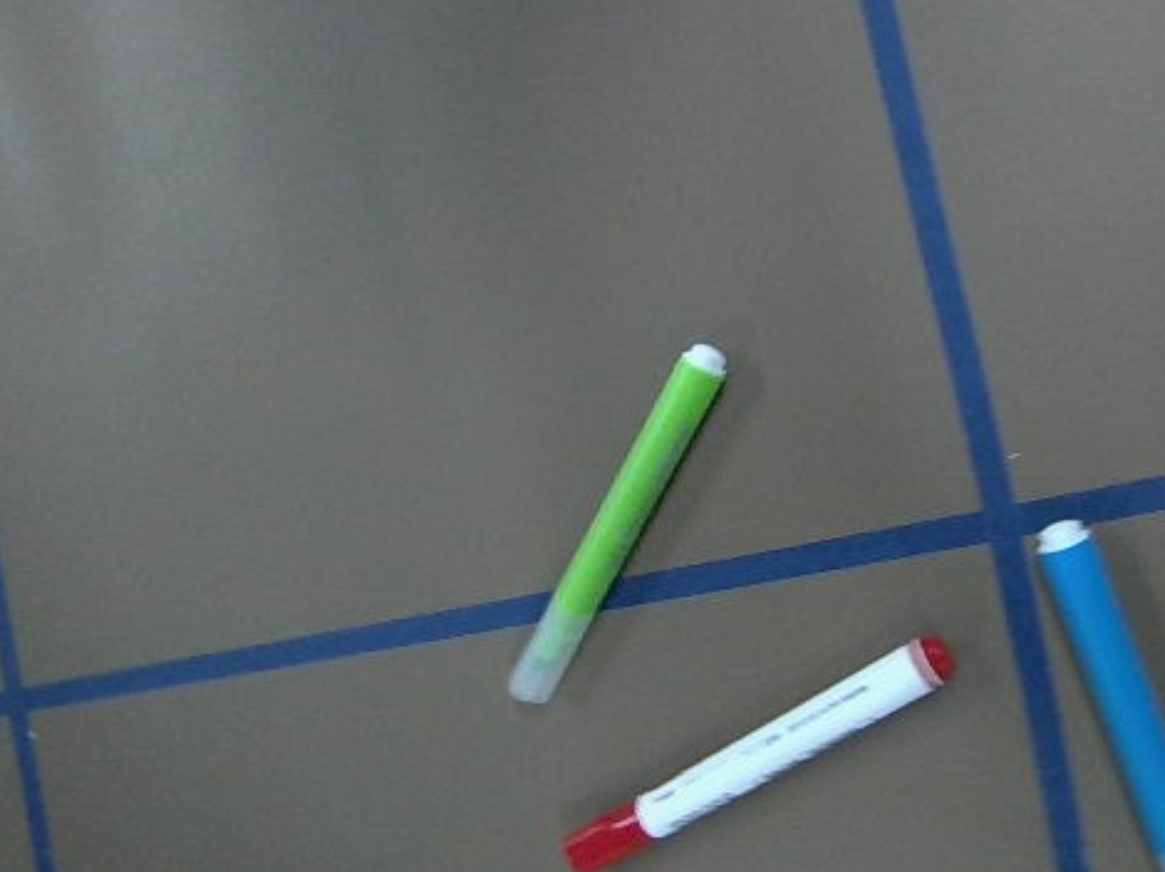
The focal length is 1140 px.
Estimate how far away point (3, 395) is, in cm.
47.1
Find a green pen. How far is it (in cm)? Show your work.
Pixel: (690, 392)
Opposite edges: (520, 700), (713, 348)
Apparent span = sqrt((713 - 520)^2 + (700 - 348)^2) = 401 px
Physical span: about 14.2 cm
Distance = focal length * physical span / apparent span = 1140 * 14.2 / 401 = 40.4 cm
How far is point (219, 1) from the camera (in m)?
0.43
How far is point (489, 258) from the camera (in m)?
0.40
